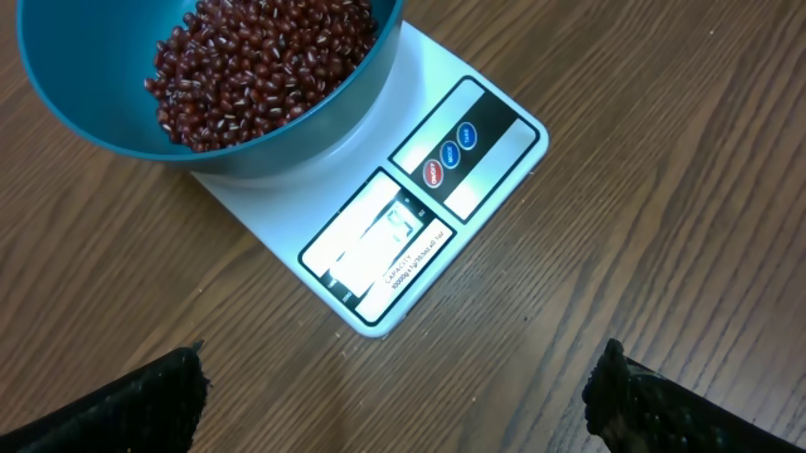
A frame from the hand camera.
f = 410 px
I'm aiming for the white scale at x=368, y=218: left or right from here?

The white scale at x=368, y=218? left.

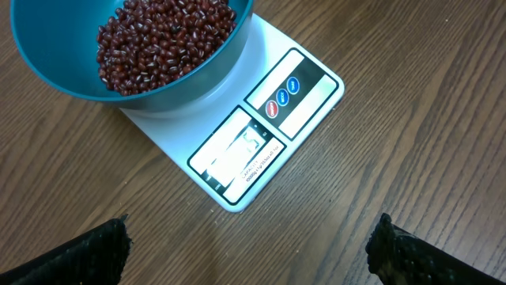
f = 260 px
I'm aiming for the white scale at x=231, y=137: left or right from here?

The white scale at x=231, y=137? left.

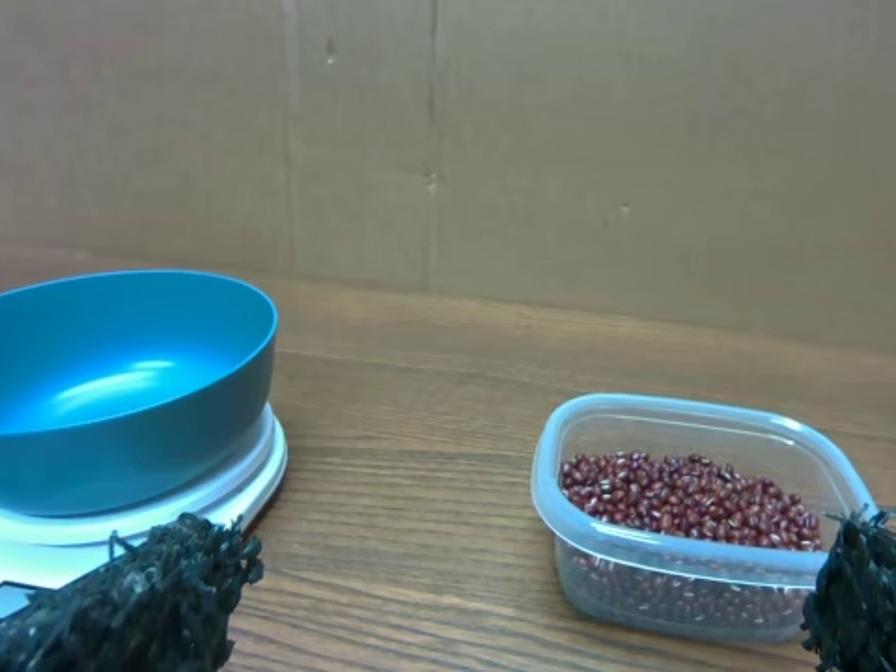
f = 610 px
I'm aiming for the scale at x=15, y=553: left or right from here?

The scale at x=15, y=553? left.

